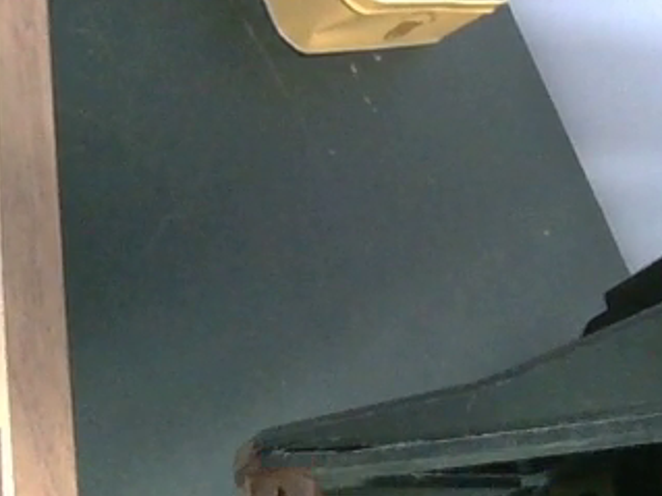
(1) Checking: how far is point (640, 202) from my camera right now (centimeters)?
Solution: 73.1 centimeters.
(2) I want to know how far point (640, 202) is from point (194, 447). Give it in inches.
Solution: 21.1 inches.
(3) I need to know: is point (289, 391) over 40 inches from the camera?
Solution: Nope.
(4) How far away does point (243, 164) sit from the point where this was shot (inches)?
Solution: 15.5 inches.
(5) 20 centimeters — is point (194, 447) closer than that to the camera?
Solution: Nope.
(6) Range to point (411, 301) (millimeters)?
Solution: 464 millimeters.
